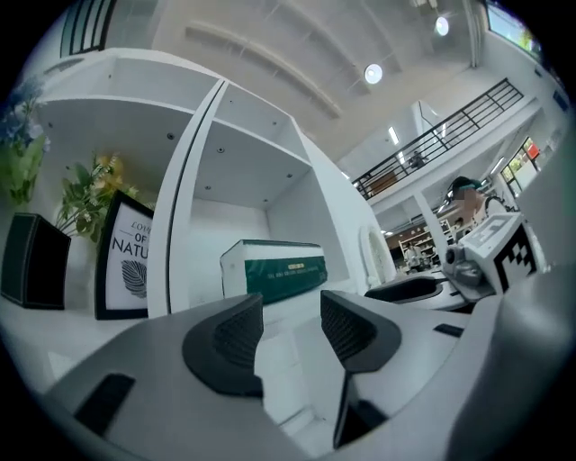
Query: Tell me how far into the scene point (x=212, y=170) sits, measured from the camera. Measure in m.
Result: approximately 0.280 meters
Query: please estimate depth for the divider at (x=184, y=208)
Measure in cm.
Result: approximately 11.4 centimeters
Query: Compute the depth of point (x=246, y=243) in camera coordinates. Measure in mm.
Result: approximately 150 millimeters
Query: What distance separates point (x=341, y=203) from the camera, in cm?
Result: approximately 113.1 centimeters
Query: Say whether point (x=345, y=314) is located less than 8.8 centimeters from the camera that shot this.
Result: yes
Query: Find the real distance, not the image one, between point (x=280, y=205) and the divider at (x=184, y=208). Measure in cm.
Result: approximately 34.1 centimeters
